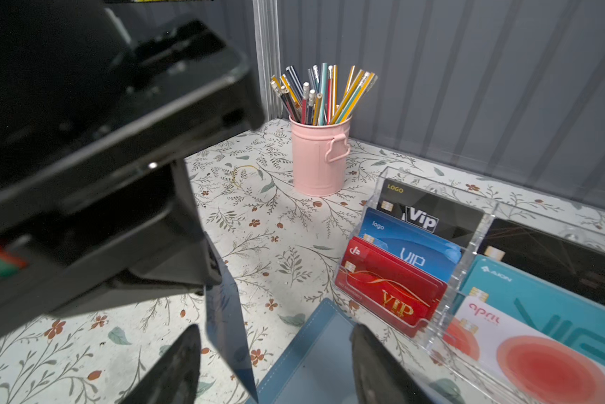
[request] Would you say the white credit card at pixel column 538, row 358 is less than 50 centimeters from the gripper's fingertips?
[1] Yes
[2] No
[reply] [1]
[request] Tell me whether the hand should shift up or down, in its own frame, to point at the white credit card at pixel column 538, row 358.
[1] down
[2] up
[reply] [1]
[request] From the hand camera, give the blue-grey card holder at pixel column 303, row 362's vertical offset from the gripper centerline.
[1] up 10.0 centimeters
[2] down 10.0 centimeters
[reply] [2]
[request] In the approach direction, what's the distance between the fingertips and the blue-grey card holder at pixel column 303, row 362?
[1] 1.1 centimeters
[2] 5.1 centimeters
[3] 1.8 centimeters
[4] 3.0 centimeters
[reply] [2]
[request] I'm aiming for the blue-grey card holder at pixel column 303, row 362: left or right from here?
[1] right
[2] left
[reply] [1]
